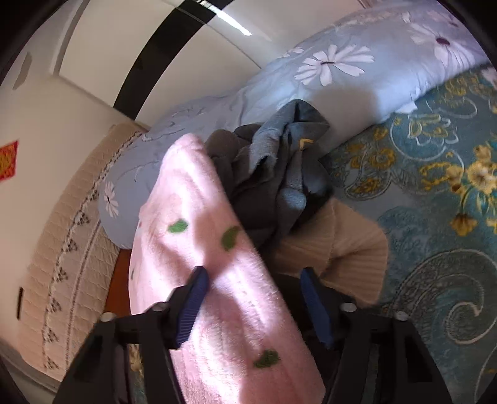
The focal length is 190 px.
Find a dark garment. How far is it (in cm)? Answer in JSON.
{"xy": [275, 184], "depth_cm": 17.3}
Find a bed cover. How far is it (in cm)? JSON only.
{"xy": [403, 178], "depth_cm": 16.6}
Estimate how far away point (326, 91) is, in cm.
25.6
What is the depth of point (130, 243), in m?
0.787
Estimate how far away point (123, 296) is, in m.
0.766
